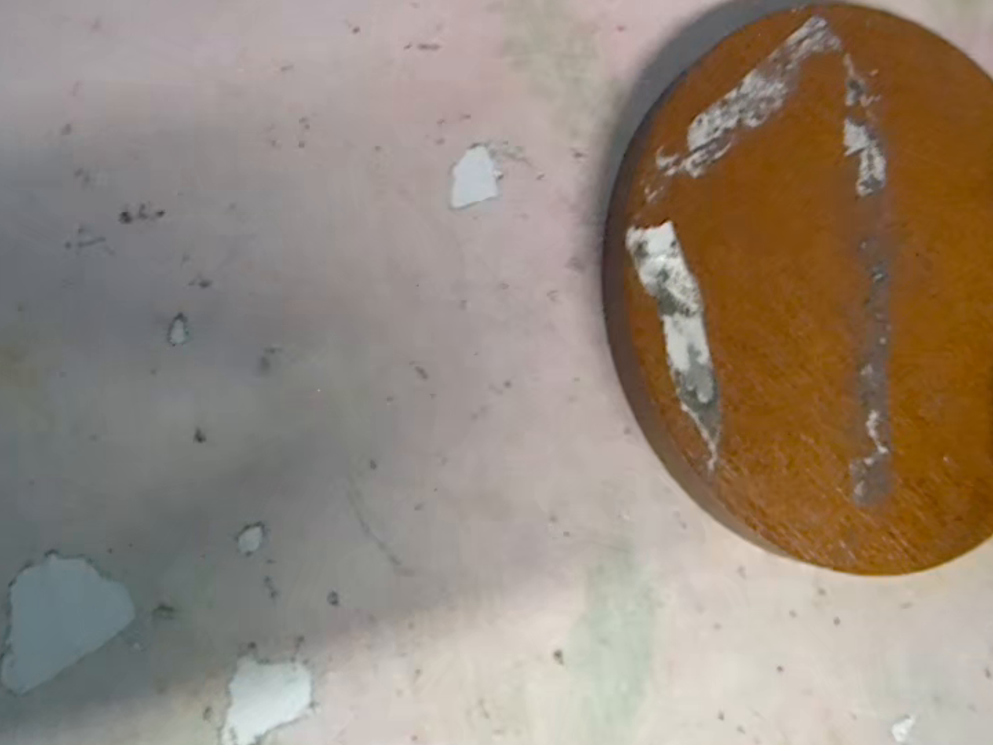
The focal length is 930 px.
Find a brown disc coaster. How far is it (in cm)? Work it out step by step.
Pixel: (836, 232)
Endpoints: (842, 4), (842, 569)
Size in pixels = 569 - 4 = 565 px
Actual size ≈ 10.6 cm
Distance = focal length · actual size / size in pixels = 930 · 10.6 / 565 = 17.4 cm
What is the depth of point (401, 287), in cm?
16.9
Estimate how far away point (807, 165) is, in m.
0.186
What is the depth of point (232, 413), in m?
0.158
